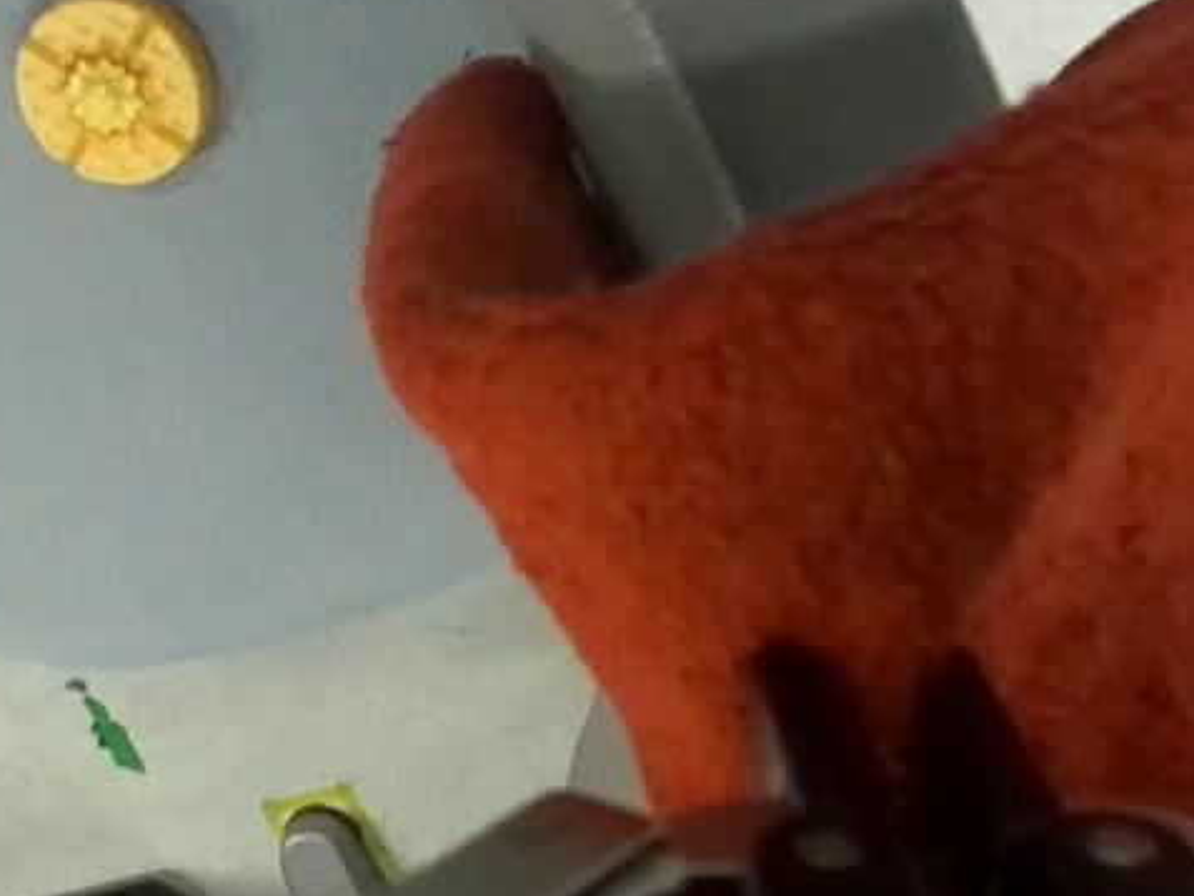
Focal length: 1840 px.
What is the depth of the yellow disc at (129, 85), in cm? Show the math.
Actual size ≈ 7.5 cm
Edges: (16, 85), (211, 85)
Size in the image = 211 - 16 = 195 px
Depth = focal length * actual size / size in the image = 1840 * 7.5 / 195 = 70.8 cm
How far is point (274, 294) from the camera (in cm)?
73.8
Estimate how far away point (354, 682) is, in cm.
142.9
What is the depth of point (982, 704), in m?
0.154
